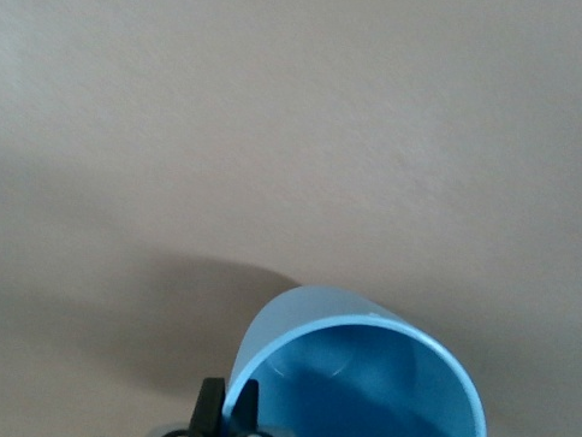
Prompt: Which one is farther, camera-wise: the point at (120, 282) or the point at (527, 407)?
Response: The point at (527, 407).

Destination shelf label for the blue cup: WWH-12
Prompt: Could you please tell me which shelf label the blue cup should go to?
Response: Shelf label WWH-12

Prompt: depth from camera for the cup at (362, 407)
Response: 208 millimetres.

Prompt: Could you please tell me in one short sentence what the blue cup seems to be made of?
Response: The blue cup seems to be made of plastic.

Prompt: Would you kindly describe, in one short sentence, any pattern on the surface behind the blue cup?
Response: The surface looks plain, with no bold pattern on it.

Prompt: How far is the cup at (362, 407) to the point at (449, 59)?
Response: 185 millimetres.

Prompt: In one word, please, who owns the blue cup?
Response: Unknown

